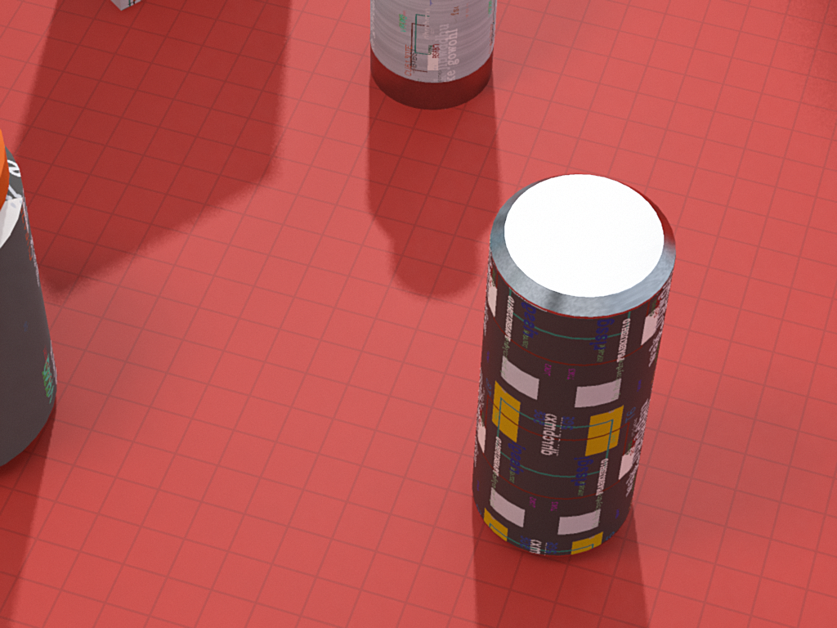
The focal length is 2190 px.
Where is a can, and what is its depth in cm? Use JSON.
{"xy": [568, 360], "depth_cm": 62.4}
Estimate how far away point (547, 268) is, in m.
0.613
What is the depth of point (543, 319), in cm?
61.4
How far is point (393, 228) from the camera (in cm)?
79.7
